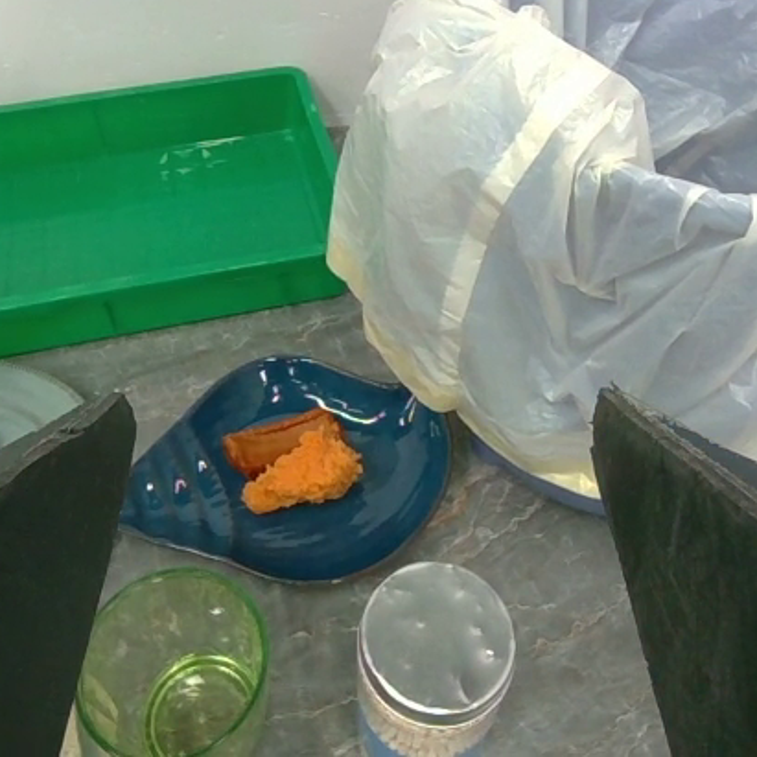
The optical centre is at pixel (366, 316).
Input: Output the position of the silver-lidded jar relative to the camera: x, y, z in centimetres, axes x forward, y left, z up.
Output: (29.0, -2.6, -11.8)
